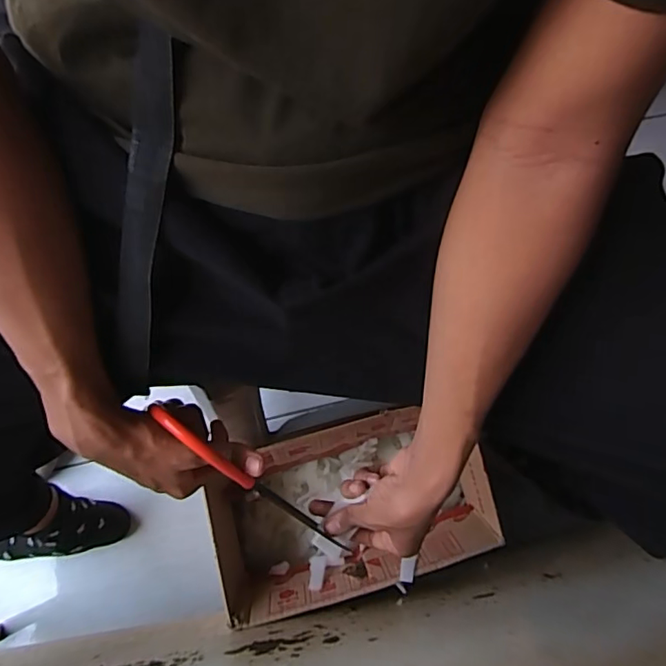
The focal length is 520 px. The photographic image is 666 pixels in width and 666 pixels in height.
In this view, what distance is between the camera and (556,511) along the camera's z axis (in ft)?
2.614

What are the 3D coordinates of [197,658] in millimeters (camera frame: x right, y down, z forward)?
(-121, 291, 467)

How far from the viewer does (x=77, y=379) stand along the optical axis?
1.097ft

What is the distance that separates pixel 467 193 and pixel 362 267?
0.259 ft

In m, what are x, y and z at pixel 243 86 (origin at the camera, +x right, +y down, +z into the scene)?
(-0.044, -0.123, 0.260)

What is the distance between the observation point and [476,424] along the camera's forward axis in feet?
1.120

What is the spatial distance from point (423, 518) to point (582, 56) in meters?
0.305

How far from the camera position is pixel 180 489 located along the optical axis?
40.4cm

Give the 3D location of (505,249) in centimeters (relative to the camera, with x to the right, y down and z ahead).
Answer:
(9.4, -4.5, 28.2)

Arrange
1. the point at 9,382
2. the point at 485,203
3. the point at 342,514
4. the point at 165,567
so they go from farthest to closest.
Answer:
the point at 165,567, the point at 342,514, the point at 9,382, the point at 485,203

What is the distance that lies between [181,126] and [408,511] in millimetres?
298

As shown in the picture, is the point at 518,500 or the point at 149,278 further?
the point at 518,500

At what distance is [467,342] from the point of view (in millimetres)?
316

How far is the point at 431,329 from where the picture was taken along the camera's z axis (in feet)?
1.142

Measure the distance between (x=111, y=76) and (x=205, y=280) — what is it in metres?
0.122

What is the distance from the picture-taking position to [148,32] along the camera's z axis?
0.256 m

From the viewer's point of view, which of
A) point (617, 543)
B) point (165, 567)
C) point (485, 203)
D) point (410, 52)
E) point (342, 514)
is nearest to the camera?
point (410, 52)

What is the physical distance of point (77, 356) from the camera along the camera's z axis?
0.332m

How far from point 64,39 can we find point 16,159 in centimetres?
6.9

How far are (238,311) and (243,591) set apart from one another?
376 millimetres

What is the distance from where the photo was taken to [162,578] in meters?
0.770

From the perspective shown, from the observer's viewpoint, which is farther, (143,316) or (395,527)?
(395,527)

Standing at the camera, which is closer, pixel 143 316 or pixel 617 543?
pixel 143 316
